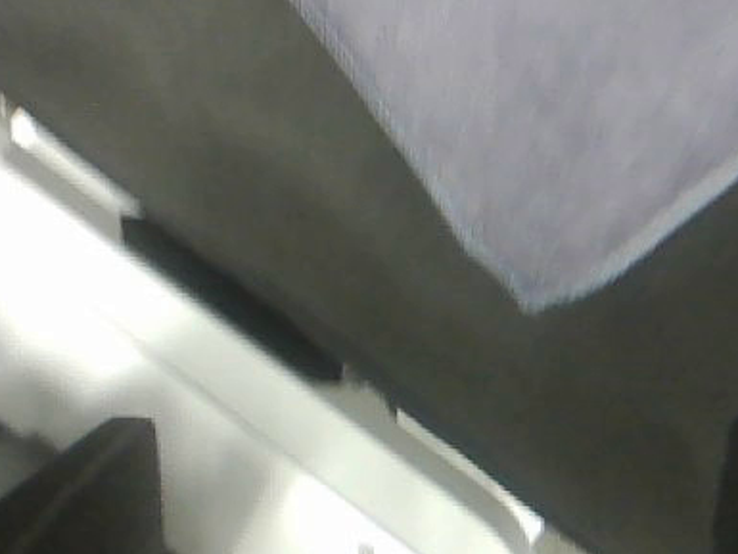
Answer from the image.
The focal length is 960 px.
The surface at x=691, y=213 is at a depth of twenty-six centimetres.
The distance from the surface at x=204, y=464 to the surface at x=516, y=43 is thirty-three centimetres.
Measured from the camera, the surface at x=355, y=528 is fifty-one centimetres away.
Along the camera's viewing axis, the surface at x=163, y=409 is fifty-two centimetres out.
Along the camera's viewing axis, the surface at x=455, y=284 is twenty-eight centimetres out.
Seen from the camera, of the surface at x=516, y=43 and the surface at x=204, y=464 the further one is the surface at x=204, y=464.
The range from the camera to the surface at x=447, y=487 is fifty centimetres.
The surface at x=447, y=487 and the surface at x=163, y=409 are sixteen centimetres apart.
